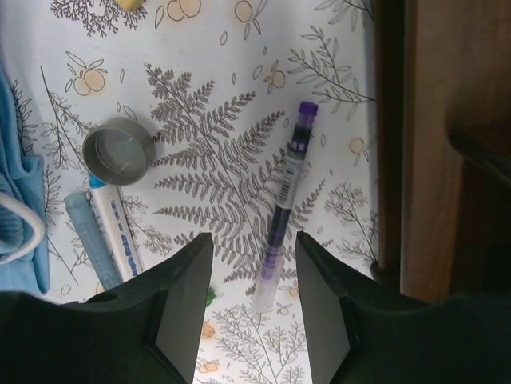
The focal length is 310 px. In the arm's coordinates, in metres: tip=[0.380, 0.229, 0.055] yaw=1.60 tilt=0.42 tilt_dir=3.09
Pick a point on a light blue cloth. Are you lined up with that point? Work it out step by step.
Light blue cloth: pixel (25, 274)
Going straight down, the gripper lands at: (251, 198)
Error right in the image ≈ -0.143 m
Error up in the image ≈ -0.048 m
Image right, in the arm's axes = (cos(yaw), sin(yaw)) = (cos(1.60), sin(1.60)) = (-0.029, 1.000)
Image up, in the arm's axes = (-sin(yaw), cos(yaw)) = (-1.000, -0.029)
Move = error right × image right + error up × image up = -0.143 × (-0.029, 1.000) + (-0.048) × (-1.000, -0.029) = (0.052, -0.142) m
New position = tip + move = (0.380, 0.229) + (0.052, -0.142) = (0.432, 0.087) m
Distance to move = √(0.052² + (-0.142)²) = 0.151 m
Lined up (within 0.02 m)? 0.151 ≥ 0.02, so no
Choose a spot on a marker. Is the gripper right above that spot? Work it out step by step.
Marker: pixel (267, 282)
Going straight down, the gripper lands at: (251, 198)
Error right in the image ≈ 0.010 m
Error up in the image ≈ -0.057 m
Image right, in the arm's axes = (cos(yaw), sin(yaw)) = (cos(1.60), sin(1.60)) = (-0.029, 1.000)
Image up, in the arm's axes = (-sin(yaw), cos(yaw)) = (-1.000, -0.029)
Move = error right × image right + error up × image up = 0.010 × (-0.029, 1.000) + (-0.057) × (-1.000, -0.029) = (0.057, 0.012) m
New position = tip + move = (0.380, 0.229) + (0.057, 0.012) = (0.437, 0.241) m
Distance to move = √(0.057² + 0.012²) = 0.058 m
Lined up (within 0.02 m)? 0.058 ≥ 0.02, so no
